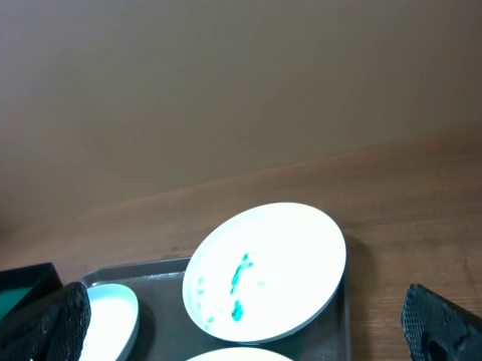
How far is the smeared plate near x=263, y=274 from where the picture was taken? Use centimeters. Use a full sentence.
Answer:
Relative to the camera, the smeared plate near x=263, y=274 sits at a depth of 36.1 cm.
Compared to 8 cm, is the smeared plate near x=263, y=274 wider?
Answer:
yes
